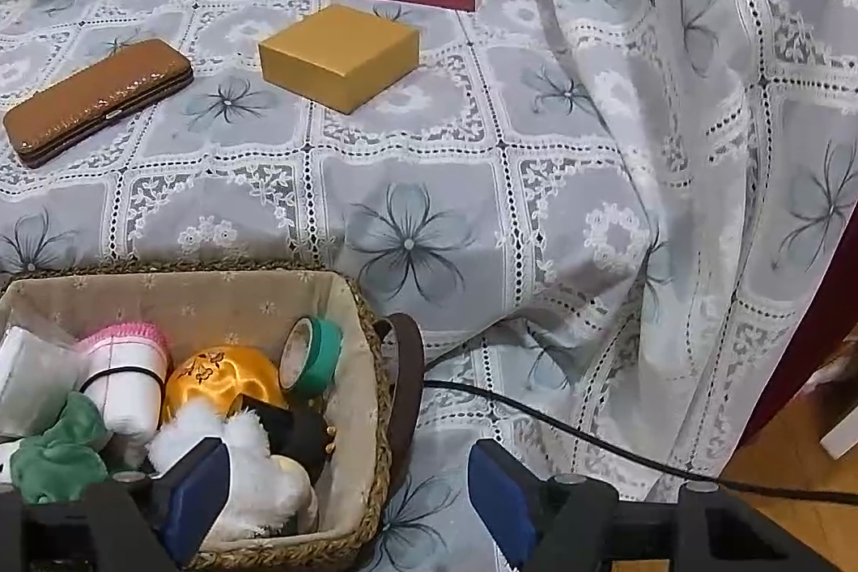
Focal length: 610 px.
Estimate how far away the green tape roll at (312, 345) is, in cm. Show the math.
Physical size ~ 4.6 cm
Opposite edges: (299, 398), (319, 318)
Apparent size = sqrt((319 - 299)**2 + (398 - 318)**2) = 82 px
Depth = focal length * physical size / apparent size = 610 * 4.6 / 82 = 34.2 cm
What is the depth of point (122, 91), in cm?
41.2
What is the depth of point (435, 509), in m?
0.282
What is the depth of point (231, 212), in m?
0.350
